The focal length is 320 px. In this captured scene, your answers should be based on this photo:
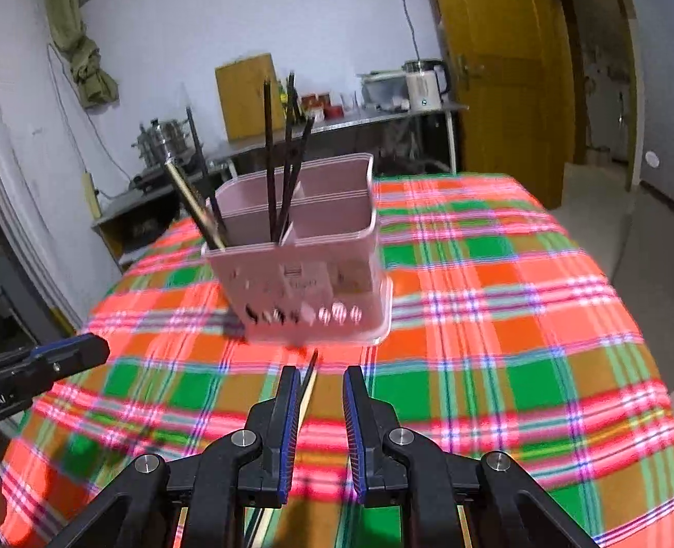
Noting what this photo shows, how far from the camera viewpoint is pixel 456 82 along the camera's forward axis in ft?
4.14

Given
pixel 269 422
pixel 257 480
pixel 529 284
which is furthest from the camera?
pixel 529 284

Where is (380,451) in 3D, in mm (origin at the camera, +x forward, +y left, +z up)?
(72, -12, -45)

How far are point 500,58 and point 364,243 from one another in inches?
66.94

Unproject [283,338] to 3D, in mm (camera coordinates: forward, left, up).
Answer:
(295, 51, -61)

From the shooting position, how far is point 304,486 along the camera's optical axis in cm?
18.1

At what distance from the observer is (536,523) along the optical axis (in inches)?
1.62

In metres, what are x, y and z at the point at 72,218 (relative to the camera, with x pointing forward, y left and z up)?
(1.039, 1.169, 0.275)

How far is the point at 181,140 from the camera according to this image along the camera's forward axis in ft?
4.22

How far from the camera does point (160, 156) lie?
4.107 feet

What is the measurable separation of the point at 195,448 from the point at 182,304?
21.3 cm

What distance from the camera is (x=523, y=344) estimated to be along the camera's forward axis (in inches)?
9.16

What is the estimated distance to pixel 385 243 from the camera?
40.0 centimetres

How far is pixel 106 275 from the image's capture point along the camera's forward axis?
4.136 feet

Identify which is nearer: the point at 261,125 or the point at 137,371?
the point at 137,371

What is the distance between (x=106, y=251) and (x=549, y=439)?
171.8 centimetres

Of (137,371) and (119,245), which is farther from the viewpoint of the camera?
(119,245)

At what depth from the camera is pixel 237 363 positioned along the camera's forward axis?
28.7cm

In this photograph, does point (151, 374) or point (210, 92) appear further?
point (210, 92)

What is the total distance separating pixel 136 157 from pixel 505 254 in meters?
1.90

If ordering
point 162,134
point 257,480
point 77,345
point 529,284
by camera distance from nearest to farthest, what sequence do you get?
1. point 257,480
2. point 77,345
3. point 529,284
4. point 162,134

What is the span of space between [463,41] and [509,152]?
65.9 centimetres

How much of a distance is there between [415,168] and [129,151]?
162.4 cm
